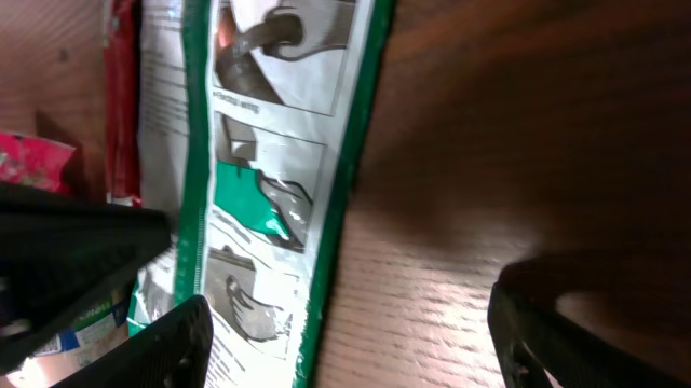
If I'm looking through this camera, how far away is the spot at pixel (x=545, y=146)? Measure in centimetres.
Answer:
8.6
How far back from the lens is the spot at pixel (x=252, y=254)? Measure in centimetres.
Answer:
13.2
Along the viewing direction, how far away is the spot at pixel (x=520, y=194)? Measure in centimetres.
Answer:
9.0
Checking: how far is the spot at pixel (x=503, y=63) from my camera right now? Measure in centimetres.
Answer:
8.8
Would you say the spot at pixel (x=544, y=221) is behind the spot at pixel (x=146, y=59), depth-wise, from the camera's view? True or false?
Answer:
false
